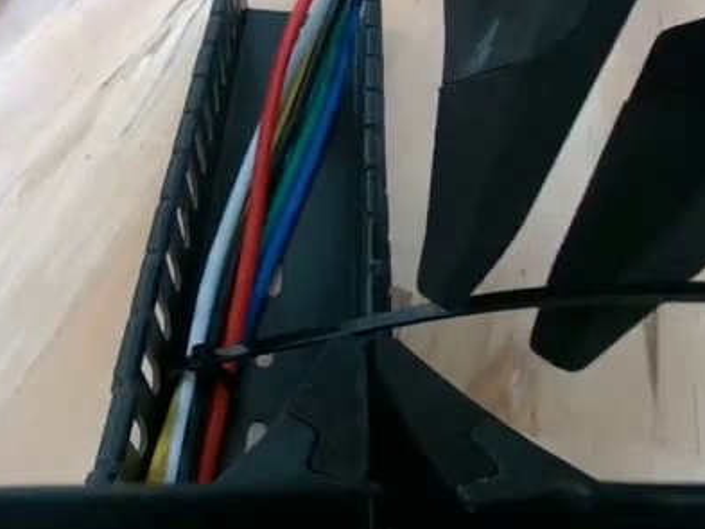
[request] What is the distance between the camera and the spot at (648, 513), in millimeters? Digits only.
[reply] 36
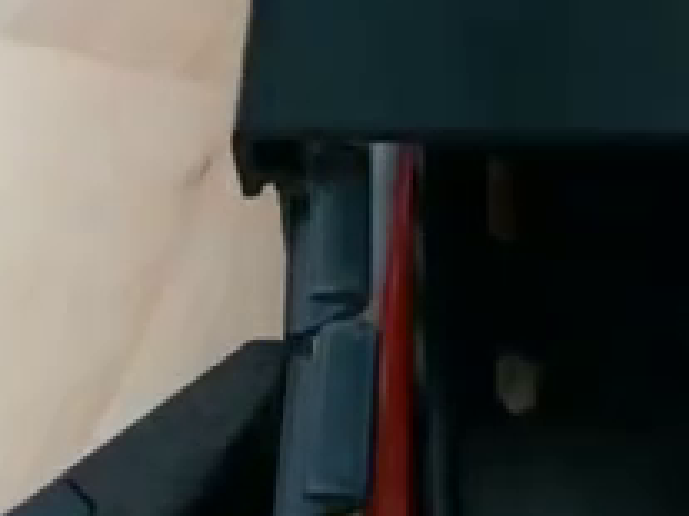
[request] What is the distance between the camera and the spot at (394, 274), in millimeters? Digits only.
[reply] 92
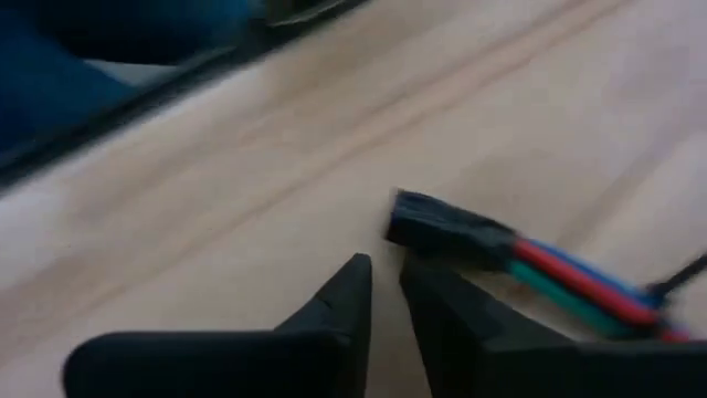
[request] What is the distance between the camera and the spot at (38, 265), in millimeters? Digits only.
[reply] 115
